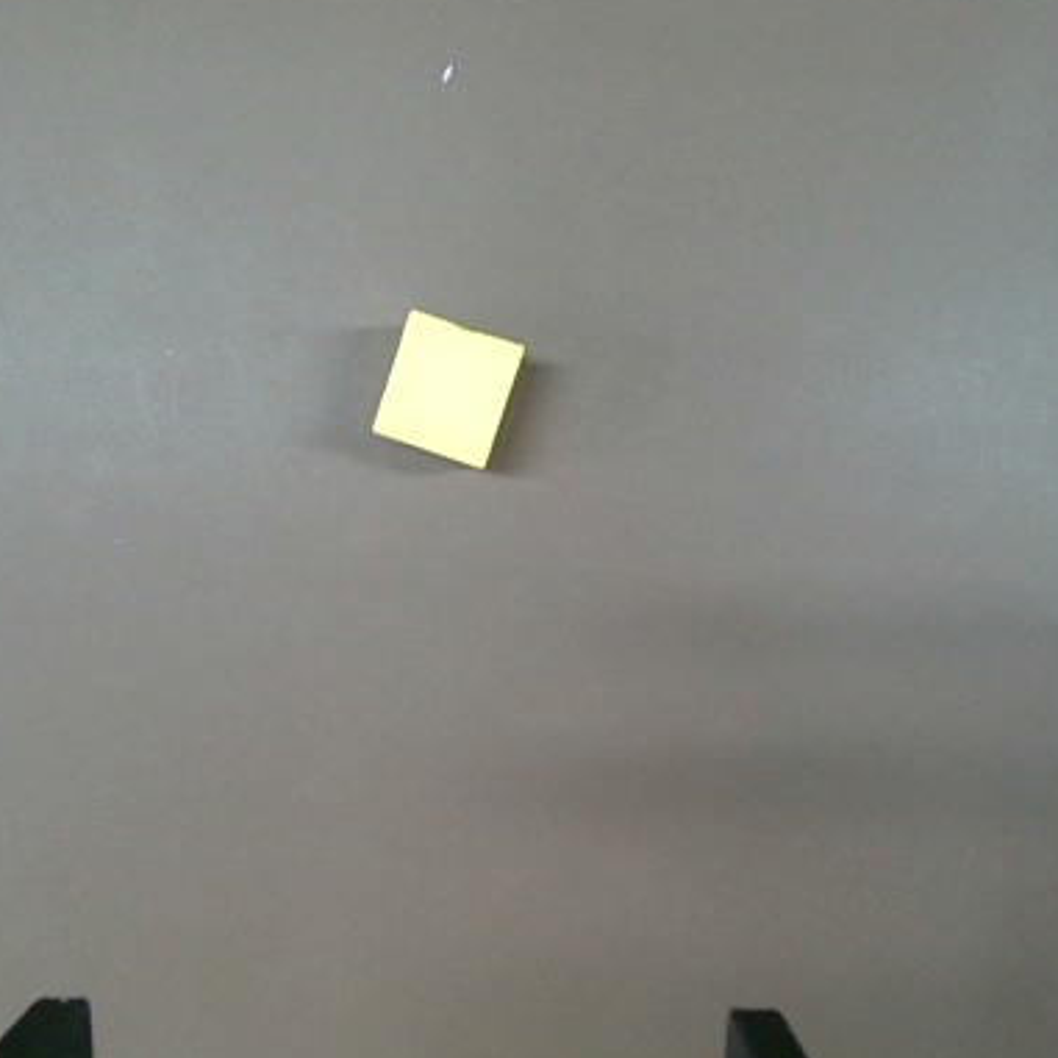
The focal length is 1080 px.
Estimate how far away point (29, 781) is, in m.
0.62
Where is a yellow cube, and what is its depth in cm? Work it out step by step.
Location: (448, 390)
Endpoints: (427, 449), (468, 328)
Apparent size = √((468 − 427)² + (449 − 328)²) = 128 px
True size ≈ 6.2 cm
Depth = focal length × true size / apparent size = 1080 × 6.2 / 128 = 52.3 cm
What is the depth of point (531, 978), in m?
0.65
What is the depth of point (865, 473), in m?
0.60
